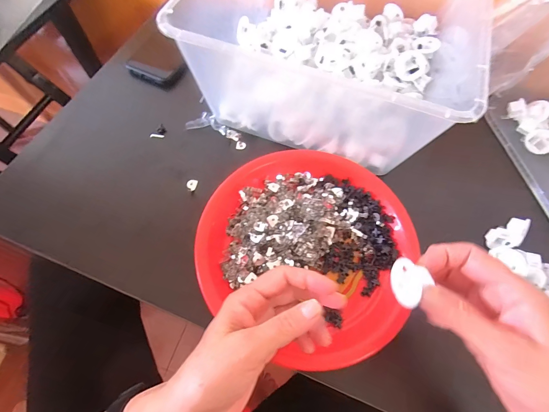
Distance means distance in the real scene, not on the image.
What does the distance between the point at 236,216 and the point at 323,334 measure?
0.16m

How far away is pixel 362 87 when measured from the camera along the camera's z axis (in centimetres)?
35.4

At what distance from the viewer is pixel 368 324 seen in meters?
0.28

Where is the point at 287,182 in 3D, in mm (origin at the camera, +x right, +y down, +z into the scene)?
(16, -29, 352)

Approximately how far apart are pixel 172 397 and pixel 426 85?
411 millimetres

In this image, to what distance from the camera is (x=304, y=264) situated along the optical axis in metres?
0.30

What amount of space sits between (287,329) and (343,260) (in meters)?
0.14

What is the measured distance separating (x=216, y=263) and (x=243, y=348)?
0.403 feet

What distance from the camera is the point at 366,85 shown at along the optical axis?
0.35 metres

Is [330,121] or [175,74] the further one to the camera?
[175,74]

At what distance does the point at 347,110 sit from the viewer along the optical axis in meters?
0.36

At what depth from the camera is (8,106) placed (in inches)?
45.08

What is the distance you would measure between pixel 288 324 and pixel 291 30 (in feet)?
1.35

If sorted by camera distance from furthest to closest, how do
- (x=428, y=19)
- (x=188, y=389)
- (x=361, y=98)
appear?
(x=428, y=19) > (x=361, y=98) > (x=188, y=389)

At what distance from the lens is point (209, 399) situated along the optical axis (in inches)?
7.13

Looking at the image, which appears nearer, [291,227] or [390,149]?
[291,227]

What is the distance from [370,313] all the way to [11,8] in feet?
2.38

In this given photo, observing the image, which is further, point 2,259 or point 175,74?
point 2,259

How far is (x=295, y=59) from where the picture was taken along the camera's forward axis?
0.39 meters

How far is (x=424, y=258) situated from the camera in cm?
21.2

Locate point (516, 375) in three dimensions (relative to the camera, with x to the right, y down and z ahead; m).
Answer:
(0.145, 0.102, 0.171)

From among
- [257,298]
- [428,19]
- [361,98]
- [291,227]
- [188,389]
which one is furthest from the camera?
[428,19]

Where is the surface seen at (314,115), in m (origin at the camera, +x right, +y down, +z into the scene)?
(0.051, -0.117, 0.366)
